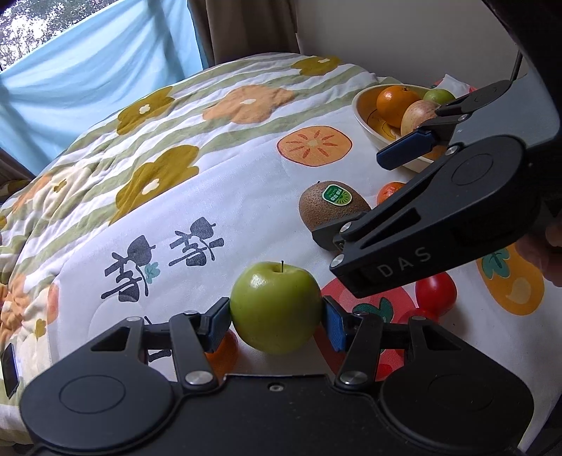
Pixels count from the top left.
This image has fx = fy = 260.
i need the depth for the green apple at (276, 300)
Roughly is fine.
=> 12 cm
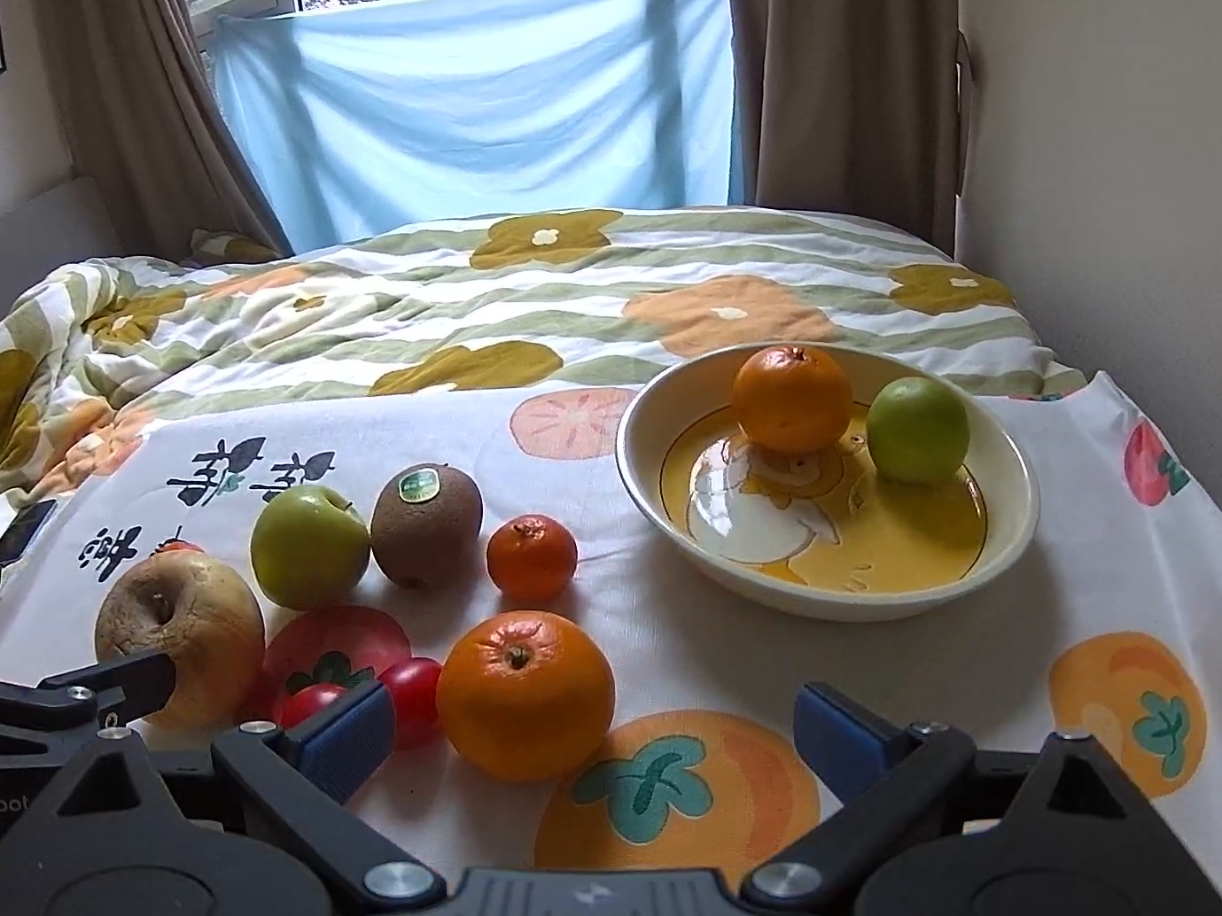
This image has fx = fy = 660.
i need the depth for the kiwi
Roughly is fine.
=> 27 cm
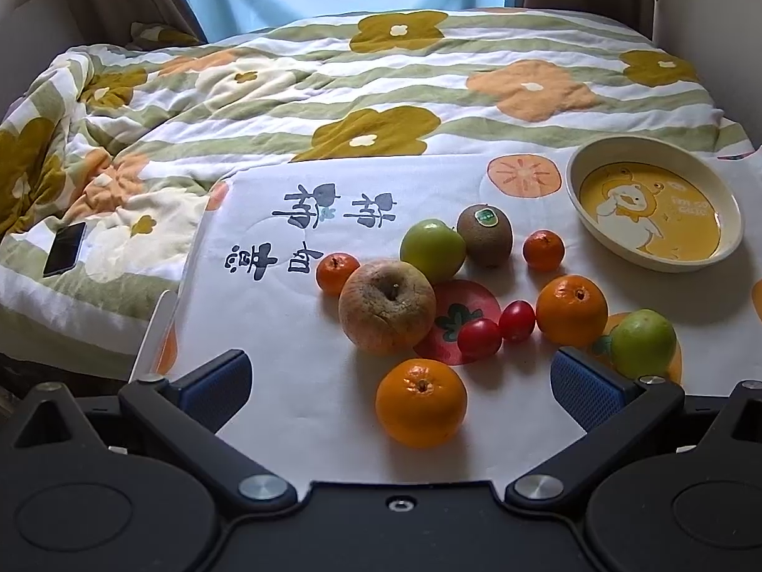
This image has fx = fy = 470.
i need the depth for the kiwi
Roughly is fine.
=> 40 cm
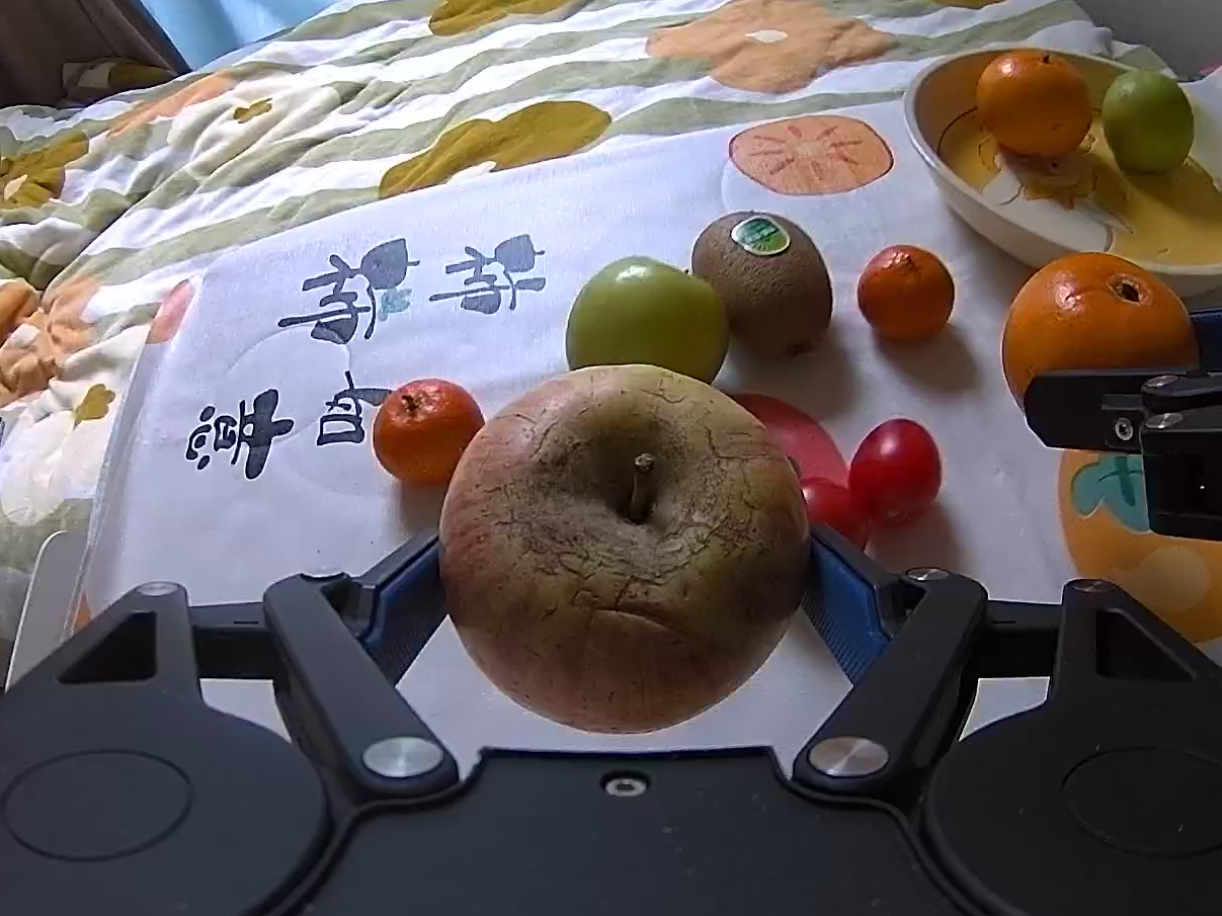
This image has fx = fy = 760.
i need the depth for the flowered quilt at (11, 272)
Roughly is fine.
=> 76 cm
